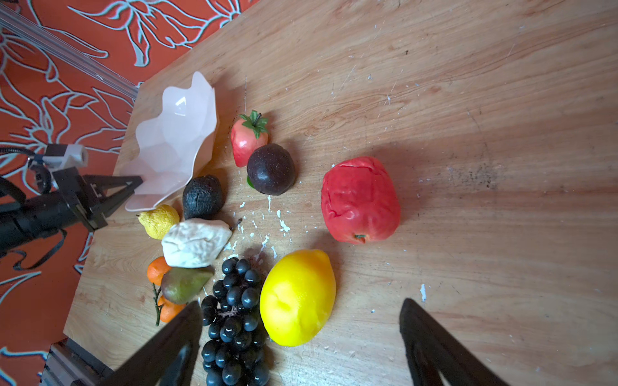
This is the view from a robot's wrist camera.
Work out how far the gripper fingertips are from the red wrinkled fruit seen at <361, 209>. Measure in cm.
It's 9.3 centimeters.
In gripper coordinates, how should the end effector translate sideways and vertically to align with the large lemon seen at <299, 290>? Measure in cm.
The alignment correction needed for the large lemon seen at <299, 290> in gripper coordinates is 0.4 centimeters left and 7.2 centimeters down.
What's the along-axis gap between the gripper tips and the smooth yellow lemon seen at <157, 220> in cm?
The smooth yellow lemon seen at <157, 220> is 24.8 centimeters ahead.
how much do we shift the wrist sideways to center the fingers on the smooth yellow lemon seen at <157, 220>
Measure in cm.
From here, 25.4 centimeters left.
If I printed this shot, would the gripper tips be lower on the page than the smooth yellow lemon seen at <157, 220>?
Yes.
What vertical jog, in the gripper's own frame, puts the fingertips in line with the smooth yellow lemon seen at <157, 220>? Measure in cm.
The gripper's vertical error to the smooth yellow lemon seen at <157, 220>, expressed in its own frame, is 12.6 centimeters down.
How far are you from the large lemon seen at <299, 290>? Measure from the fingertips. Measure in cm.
Around 10.0 centimeters to the large lemon seen at <299, 290>.
